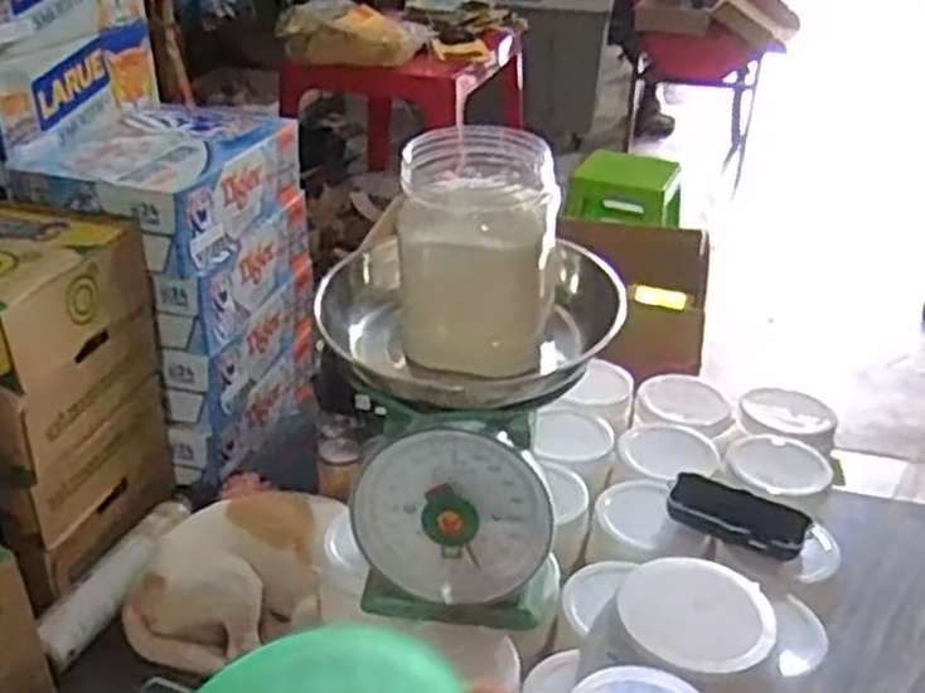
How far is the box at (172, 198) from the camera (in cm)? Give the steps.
Endpoints: (9, 180), (299, 180)
Real size ~ 41.9 cm
Apparent size = 299 - 9 = 290 px
Focal length ~ 950 px
Distance from the camera = focal length * real size / apparent size = 950 * 41.9 / 290 = 137.3 cm
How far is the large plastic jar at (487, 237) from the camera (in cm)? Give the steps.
Endpoints: (484, 126), (467, 375)
Real size ~ 15.9 cm
Apparent size = sqrt((484 - 467)**2 + (375 - 126)**2) = 250 px
Distance from the camera = focal length * real size / apparent size = 950 * 15.9 / 250 = 60.4 cm
